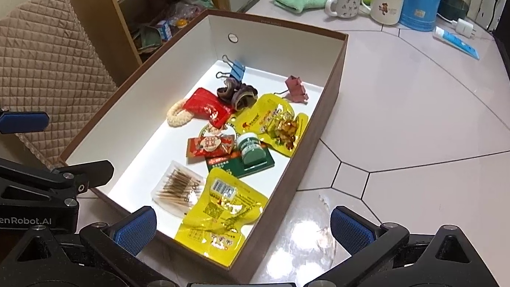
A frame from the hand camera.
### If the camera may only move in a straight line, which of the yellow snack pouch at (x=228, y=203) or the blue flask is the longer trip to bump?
the blue flask

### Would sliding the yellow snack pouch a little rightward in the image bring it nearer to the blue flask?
yes

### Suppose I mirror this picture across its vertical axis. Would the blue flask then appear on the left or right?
left

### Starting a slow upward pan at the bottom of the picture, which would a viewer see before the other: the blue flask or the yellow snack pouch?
the yellow snack pouch

